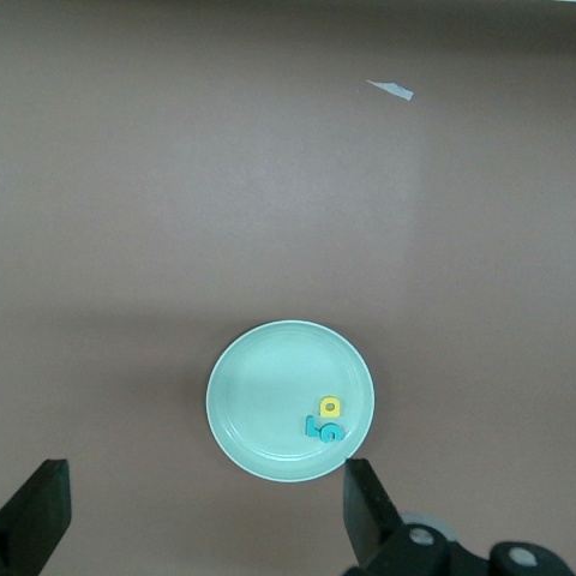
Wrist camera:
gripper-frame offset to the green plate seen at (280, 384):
Right 61 millimeters; down 84 millimeters; forward 396 millimeters.
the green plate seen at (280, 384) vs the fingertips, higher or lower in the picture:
Higher.
